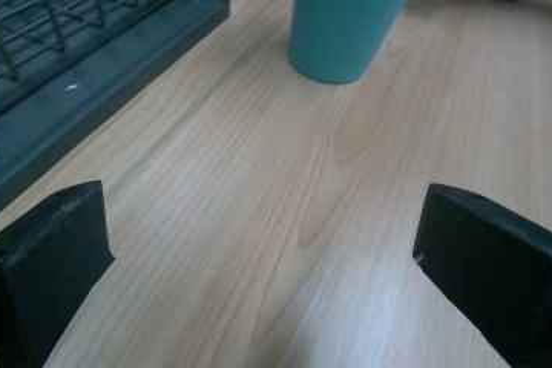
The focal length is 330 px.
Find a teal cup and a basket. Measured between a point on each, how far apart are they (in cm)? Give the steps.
Teal cup: pixel (341, 39), depth: about 20.3 cm
Basket: pixel (59, 72), depth: about 18.6 cm
Gap in the image plane: about 16.6 cm
Depth gap = 20.3 - 18.6 = 1.7 cm
Total distance = sqrt(gap in the image plane^2 + depth gap^2) = sqrt(16.6^2 + 1.7^2) = 16.7 cm
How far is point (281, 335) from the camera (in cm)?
13.5
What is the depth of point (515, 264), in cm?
6.5
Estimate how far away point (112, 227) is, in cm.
15.7
